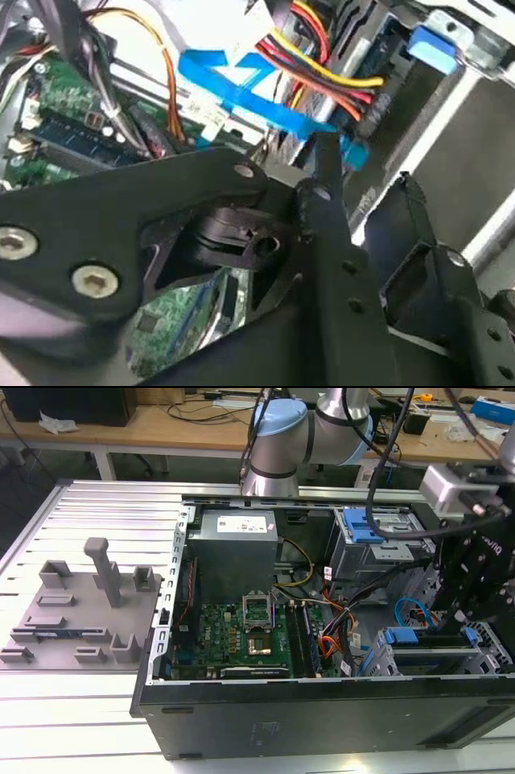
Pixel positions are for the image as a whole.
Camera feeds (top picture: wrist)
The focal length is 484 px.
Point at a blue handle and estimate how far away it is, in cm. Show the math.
Position in the image: (438, 48)
Edges: (411, 38), (457, 63)
Apparent size = √((457 - 411)² + (63 - 38)²) = 52 px
True size ≈ 1.8 cm
Depth = focal length · true size / apparent size = 484 · 1.8 / 52 = 16.8 cm
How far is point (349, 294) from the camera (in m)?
0.083
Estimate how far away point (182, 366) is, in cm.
6.6
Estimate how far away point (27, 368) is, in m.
0.061
